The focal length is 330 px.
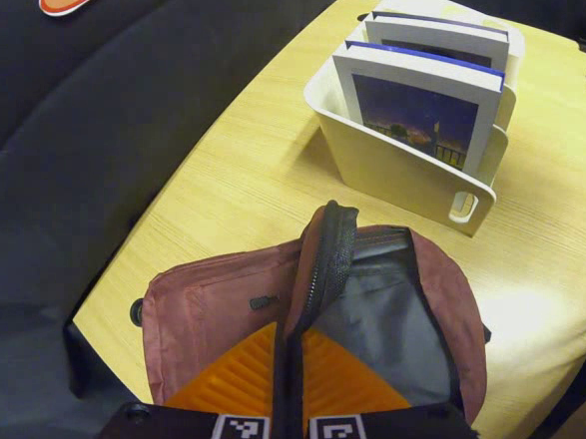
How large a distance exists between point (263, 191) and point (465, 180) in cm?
32.0

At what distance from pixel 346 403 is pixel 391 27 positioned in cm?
37.7

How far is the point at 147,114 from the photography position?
1.366ft

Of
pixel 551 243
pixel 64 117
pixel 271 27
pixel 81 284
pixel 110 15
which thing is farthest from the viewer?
pixel 271 27

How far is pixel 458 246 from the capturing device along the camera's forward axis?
0.393 meters

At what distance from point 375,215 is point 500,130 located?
221 mm

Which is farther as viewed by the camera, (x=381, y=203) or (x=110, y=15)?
(x=381, y=203)

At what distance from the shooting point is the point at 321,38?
663 millimetres

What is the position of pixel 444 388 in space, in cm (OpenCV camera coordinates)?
(17.9, 22.7, 29.4)

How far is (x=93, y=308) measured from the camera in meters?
0.497

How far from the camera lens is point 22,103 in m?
0.231

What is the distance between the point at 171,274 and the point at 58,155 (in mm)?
223

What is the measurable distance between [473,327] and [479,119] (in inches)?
9.97

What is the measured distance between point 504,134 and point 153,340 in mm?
488

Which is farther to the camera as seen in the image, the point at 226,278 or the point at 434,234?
the point at 434,234

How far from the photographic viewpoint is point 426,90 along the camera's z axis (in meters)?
0.247

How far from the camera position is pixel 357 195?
472 millimetres

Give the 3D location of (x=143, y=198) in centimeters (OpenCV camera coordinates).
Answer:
(-26.6, -4.1, 52.2)

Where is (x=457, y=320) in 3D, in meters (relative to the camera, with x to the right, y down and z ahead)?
(0.189, 0.133, 0.315)

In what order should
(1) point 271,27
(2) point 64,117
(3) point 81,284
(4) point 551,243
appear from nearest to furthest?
(2) point 64,117 → (4) point 551,243 → (3) point 81,284 → (1) point 271,27

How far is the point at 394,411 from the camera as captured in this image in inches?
2.82

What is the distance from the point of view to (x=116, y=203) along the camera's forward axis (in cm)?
45.8

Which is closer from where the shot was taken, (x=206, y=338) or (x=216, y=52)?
(x=206, y=338)
